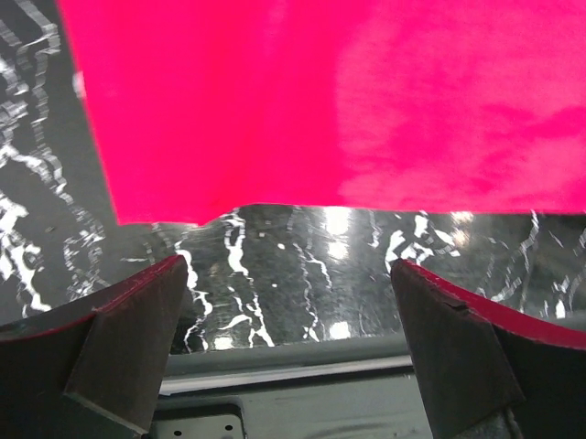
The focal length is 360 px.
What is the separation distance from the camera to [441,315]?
0.104 meters

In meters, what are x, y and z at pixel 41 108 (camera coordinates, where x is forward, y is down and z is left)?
(0.193, -0.063, 0.138)

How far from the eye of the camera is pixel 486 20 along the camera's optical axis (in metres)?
0.192

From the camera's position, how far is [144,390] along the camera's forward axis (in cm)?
10.9

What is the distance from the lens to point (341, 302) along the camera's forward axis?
25.5 cm

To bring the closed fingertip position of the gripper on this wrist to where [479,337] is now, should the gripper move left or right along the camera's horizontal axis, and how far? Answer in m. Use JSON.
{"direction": "right", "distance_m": 0.045}

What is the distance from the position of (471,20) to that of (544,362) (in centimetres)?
19.4

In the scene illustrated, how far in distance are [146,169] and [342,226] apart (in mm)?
126

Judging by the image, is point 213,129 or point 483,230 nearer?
point 213,129

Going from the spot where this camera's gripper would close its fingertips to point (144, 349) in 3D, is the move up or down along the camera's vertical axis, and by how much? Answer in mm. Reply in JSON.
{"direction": "down", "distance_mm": 19}

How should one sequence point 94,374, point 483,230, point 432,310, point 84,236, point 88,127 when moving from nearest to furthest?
point 94,374, point 432,310, point 88,127, point 84,236, point 483,230

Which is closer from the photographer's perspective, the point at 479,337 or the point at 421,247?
the point at 479,337

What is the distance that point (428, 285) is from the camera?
114mm

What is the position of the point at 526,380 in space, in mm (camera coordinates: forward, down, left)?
(67, 30, -44)

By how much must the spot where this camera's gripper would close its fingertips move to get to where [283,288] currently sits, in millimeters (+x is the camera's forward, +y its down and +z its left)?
(98, 26, 6)

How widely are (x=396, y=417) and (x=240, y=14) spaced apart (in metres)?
0.317

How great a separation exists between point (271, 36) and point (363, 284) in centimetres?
16.7

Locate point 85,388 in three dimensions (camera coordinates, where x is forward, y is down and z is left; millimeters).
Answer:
(78, 37, 46)

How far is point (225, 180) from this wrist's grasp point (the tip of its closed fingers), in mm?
87

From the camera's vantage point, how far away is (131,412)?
10.0 centimetres

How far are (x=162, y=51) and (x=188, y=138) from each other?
0.151 ft

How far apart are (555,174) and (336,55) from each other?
159mm

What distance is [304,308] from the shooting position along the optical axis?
0.837 feet

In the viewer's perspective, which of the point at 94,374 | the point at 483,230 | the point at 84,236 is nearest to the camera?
the point at 94,374

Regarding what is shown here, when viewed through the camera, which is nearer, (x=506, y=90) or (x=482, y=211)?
(x=506, y=90)

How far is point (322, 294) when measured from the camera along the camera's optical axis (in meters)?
0.252

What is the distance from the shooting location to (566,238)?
0.250 m
